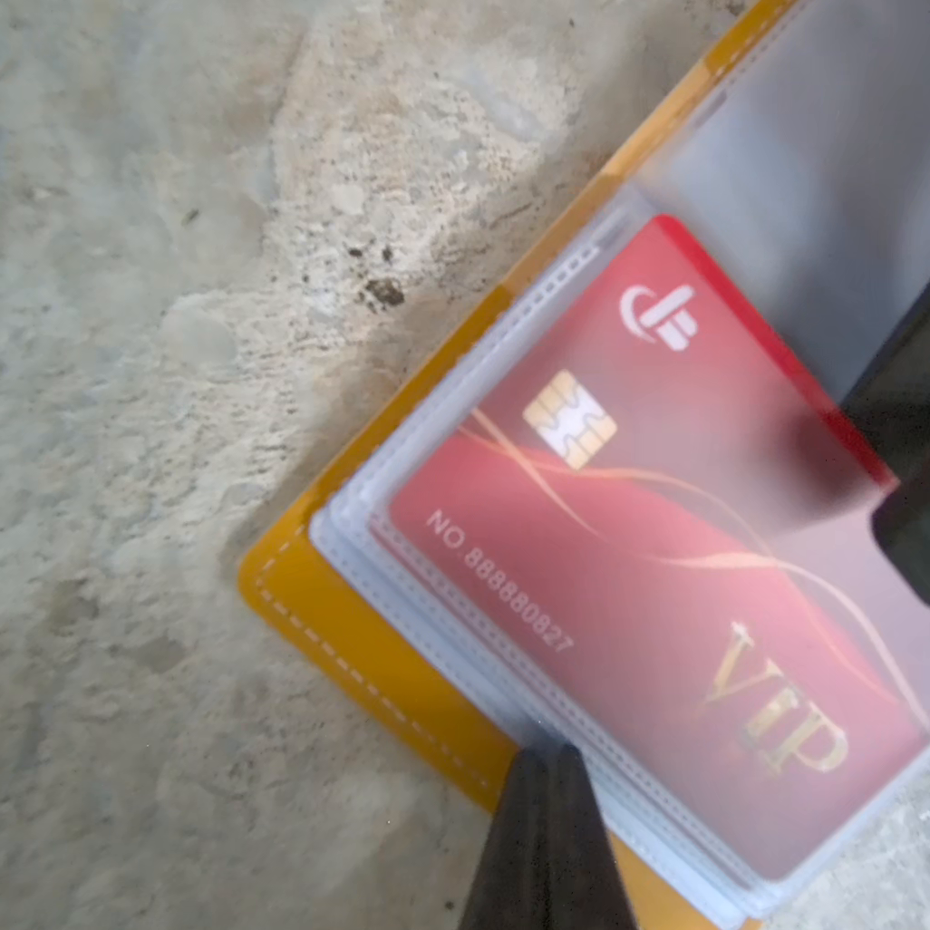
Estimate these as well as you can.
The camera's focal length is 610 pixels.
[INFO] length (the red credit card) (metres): 0.081
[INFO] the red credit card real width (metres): 0.056
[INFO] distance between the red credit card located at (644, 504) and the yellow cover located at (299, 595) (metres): 0.051
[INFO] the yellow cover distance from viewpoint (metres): 0.088
